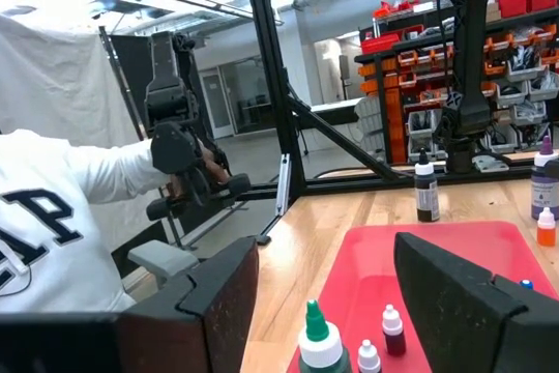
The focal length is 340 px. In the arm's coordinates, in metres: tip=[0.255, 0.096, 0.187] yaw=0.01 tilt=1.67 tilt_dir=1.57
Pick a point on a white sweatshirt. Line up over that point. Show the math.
White sweatshirt: at (36, 249)
Going straight down, the gripper lands: below the picture
Error right in the picture ≈ -0.347 m
Error up in the picture ≈ 0.267 m
Picture right, in the arm's axes = (cos(yaw), sin(yaw)) = (cos(0.01), sin(0.01)) = (1.000, 0.010)
Picture up, in the arm's axes = (-sin(yaw), cos(yaw)) = (-0.010, 1.000)
Move = error right · picture right + error up · picture up = -0.347 · (1.000, 0.010) + 0.267 · (-0.010, 1.000) = (-0.350, 0.264) m
New position = tip + move = (0.255, 0.096) + (-0.350, 0.264) = (-0.095, 0.360) m
Length of the move = √((-0.350)² + 0.264²) = 0.438 m
Lined up to begin with (within 0.02 m)? 0.438 ≥ 0.02, so no
